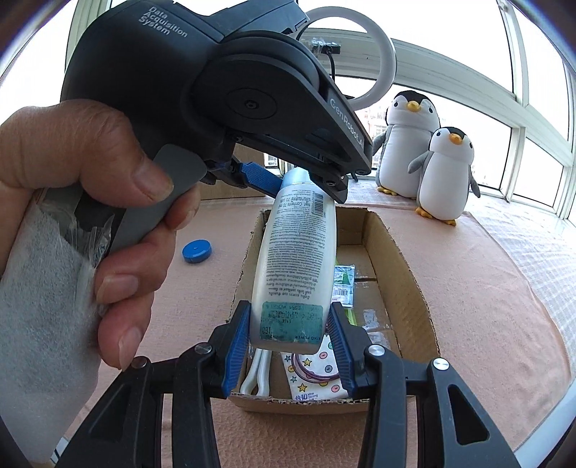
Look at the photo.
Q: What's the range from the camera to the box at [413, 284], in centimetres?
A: 19.6 cm from the camera.
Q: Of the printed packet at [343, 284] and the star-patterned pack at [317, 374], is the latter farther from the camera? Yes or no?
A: no
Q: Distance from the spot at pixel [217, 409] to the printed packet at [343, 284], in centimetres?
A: About 18.6 cm.
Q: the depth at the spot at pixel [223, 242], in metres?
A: Roughly 0.378 m from the viewpoint.
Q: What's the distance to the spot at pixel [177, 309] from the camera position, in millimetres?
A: It's 259 mm away.
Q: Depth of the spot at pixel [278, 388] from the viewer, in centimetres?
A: That's 18.0 cm.
